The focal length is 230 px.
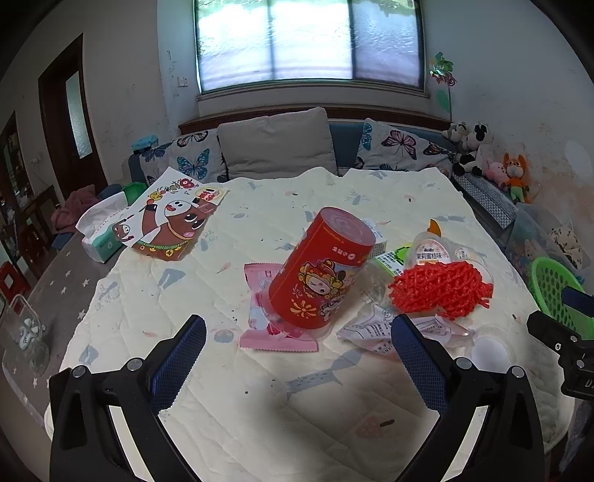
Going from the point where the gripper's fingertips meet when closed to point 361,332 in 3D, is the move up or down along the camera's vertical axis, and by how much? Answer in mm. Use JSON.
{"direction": "down", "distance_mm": 39}

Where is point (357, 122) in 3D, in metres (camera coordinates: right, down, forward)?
(0.349, -0.741, 1.127)

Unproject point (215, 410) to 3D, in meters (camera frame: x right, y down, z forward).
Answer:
(-0.081, 0.158, 0.178)

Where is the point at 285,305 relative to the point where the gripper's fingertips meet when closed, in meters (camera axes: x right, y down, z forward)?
(-0.010, 0.016, 0.085)

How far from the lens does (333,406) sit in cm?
18.0

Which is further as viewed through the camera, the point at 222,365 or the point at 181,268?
the point at 181,268

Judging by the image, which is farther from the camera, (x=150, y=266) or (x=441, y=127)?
(x=441, y=127)

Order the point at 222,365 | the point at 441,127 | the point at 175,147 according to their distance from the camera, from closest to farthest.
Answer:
the point at 222,365 → the point at 175,147 → the point at 441,127

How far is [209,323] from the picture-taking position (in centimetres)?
26.3

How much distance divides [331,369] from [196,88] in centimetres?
222.6

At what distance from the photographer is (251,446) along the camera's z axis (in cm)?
15.1

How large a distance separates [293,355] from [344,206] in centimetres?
32.4

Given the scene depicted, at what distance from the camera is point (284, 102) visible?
5.276 feet

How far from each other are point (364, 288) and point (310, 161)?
973mm

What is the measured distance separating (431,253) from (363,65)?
6.770 ft

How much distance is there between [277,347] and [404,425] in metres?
0.154

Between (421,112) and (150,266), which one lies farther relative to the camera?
(421,112)

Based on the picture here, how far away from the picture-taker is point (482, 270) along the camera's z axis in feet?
0.690

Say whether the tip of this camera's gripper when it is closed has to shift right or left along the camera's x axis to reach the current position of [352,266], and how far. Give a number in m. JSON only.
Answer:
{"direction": "right", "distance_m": 0.046}

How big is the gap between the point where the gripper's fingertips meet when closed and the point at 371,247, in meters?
0.092

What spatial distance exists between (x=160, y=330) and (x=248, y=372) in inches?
5.48

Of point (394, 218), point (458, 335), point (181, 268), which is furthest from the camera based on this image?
point (394, 218)

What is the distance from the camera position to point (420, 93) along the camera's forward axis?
1460mm

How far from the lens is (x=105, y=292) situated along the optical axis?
0.968ft

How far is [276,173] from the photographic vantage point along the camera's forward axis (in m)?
1.136

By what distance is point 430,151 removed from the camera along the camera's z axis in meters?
1.052

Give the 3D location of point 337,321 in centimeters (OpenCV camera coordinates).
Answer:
(4.8, 8.1, 25.6)
